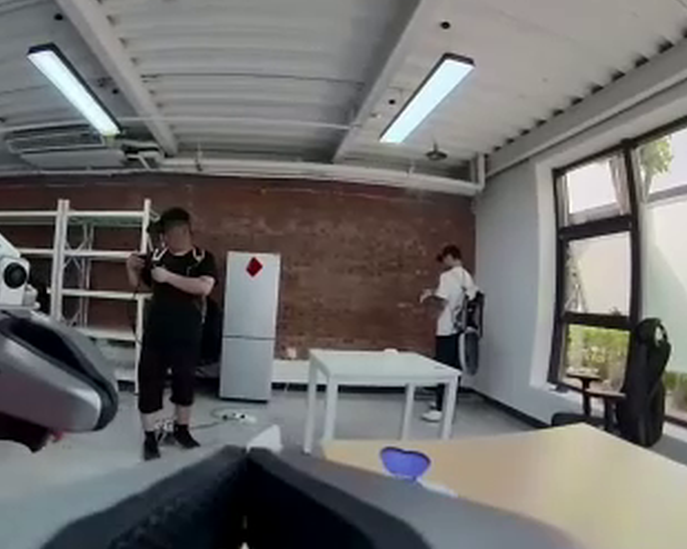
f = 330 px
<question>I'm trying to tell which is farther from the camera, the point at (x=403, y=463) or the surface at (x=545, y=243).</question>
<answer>The surface at (x=545, y=243).</answer>
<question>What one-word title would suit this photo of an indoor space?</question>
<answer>Workshop</answer>
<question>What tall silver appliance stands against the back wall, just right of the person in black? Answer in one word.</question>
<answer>Refrigerator</answer>
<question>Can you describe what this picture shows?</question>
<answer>Two people stand in a room with a brick back wall, white shelves, tables and large windows, seen from behind dark gripper parts.</answer>
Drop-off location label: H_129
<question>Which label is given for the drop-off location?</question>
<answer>The drop-off location is labelled H_129.</answer>
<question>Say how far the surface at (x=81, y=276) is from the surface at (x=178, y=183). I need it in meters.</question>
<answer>1.68 m.</answer>
